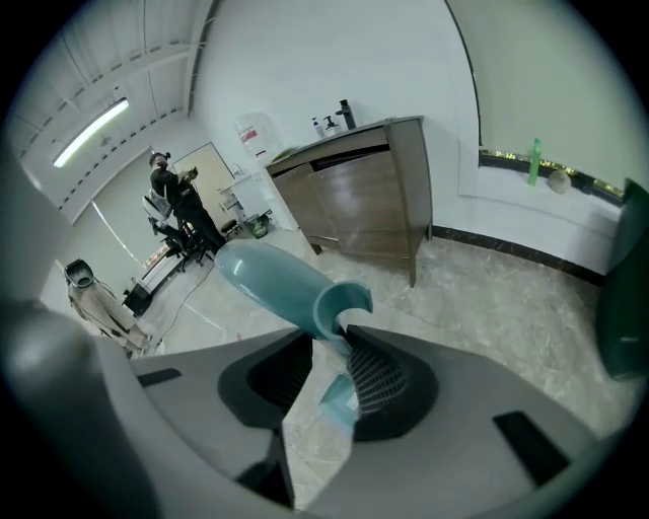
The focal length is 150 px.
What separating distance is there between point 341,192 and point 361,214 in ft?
0.42

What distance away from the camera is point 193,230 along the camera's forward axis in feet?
6.55

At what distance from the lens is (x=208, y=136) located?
216.0 cm

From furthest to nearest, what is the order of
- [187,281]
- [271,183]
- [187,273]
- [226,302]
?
[187,273] > [187,281] > [271,183] > [226,302]

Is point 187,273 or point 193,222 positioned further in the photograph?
point 187,273

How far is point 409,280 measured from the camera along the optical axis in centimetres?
80.6

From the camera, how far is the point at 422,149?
582 millimetres

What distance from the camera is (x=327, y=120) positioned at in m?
0.83

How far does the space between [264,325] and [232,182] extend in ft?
6.08

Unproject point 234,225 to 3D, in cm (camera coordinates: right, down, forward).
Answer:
(-168.7, -52.5, 255.6)

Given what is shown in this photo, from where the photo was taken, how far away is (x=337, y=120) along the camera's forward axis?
2.655ft

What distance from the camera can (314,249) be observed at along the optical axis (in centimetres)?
125.0

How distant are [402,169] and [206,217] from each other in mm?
2203

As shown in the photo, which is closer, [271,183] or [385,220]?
[385,220]

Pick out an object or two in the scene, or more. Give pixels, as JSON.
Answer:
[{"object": "handle", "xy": [273, 280]}]

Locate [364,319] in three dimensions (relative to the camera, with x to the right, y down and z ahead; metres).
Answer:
(0.198, 0.340, 0.737)

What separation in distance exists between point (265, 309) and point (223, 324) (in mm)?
427

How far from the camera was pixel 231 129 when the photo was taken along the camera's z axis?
156.4 cm
